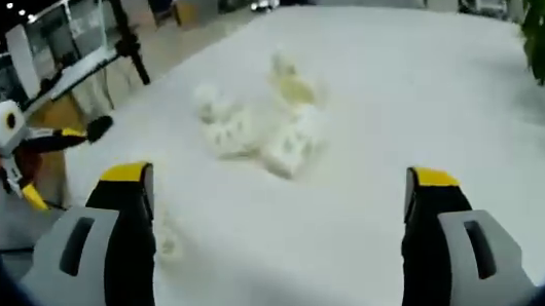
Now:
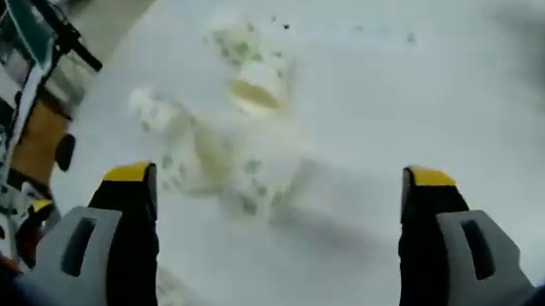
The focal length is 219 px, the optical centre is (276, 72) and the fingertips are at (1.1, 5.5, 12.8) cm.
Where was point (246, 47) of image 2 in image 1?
[292, 70]
